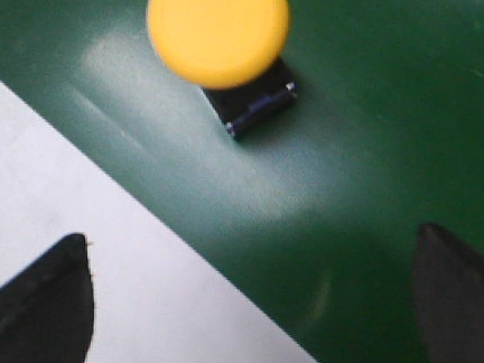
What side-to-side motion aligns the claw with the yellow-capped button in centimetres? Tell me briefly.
Should be 0.9 cm to the left.

